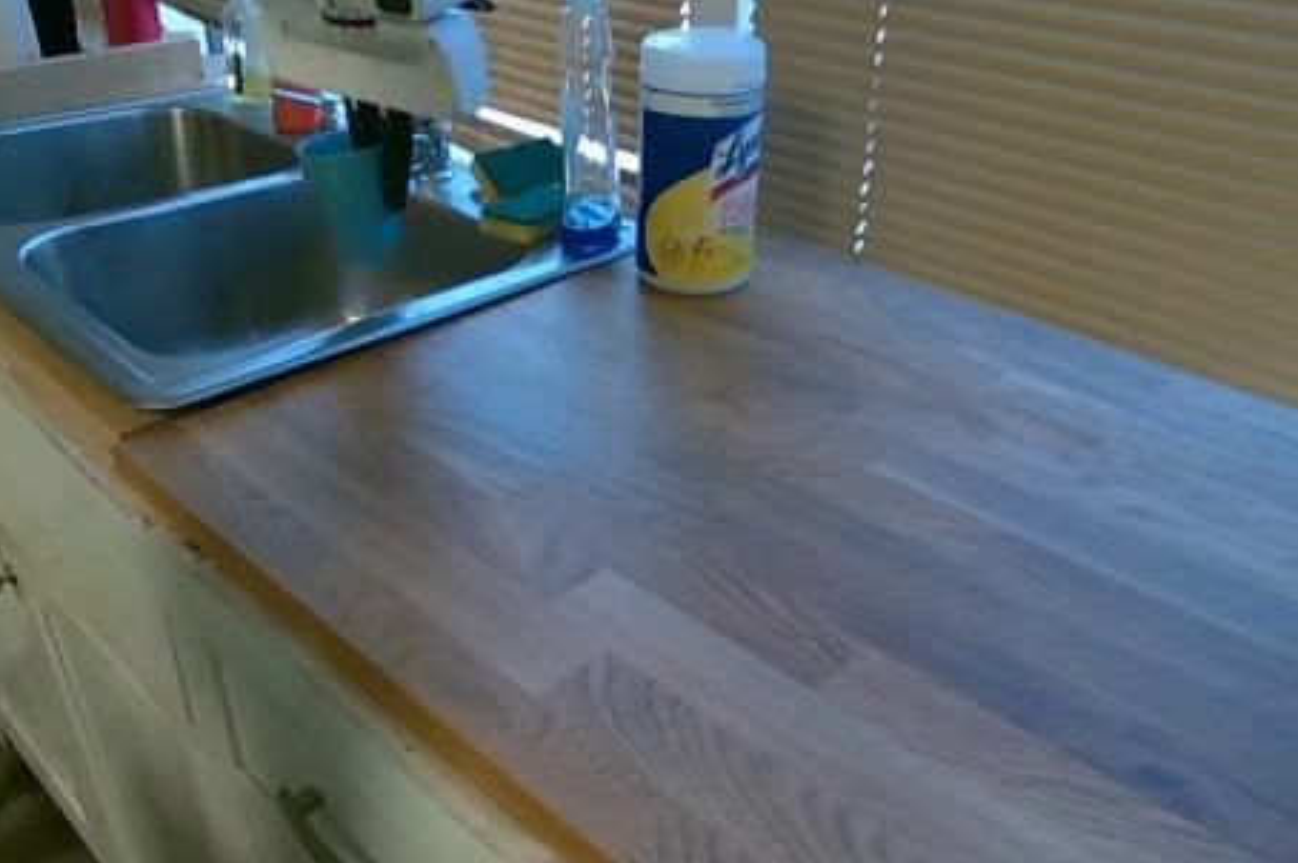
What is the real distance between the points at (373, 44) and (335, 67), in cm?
4.6
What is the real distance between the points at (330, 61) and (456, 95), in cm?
12.4
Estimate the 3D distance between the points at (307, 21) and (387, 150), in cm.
11.1
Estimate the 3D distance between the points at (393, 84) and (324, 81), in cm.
7.3
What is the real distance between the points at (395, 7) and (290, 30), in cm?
13.6
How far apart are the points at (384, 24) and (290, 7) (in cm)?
10.5
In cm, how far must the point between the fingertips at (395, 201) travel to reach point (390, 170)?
3.8
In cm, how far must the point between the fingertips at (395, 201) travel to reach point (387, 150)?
5.5
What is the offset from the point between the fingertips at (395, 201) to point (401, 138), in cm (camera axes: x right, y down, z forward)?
1.4, -3.9, -4.9
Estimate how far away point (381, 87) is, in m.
0.860
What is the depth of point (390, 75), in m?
0.849
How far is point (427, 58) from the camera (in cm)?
82.4
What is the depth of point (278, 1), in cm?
86.6
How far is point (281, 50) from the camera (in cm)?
89.4
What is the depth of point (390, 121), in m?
0.885
